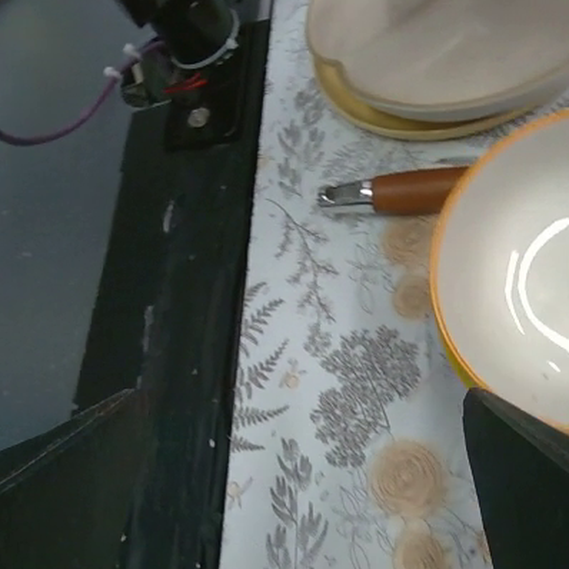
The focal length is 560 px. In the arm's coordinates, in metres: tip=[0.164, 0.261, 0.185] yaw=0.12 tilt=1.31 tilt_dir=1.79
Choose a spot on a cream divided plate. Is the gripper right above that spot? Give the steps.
Cream divided plate: at (433, 52)
Going straight down, the gripper lands at: (417, 492)
Error right in the image ≈ 0.037 m
Error up in the image ≈ 0.267 m
Image right, in the arm's axes = (cos(yaw), sin(yaw)) = (cos(0.12), sin(0.12)) = (0.993, 0.120)
Image up, in the arm's axes = (-sin(yaw), cos(yaw)) = (-0.120, 0.993)
Move = error right · image right + error up · image up = 0.037 · (0.993, 0.120) + 0.267 · (-0.120, 0.993) = (0.005, 0.270) m
New position = tip + move = (0.164, 0.261) + (0.005, 0.270) = (0.169, 0.531) m
Length of the move = √(0.005² + 0.270²) = 0.270 m
Lined up (within 0.02 m)? 0.270 ≥ 0.02, so no
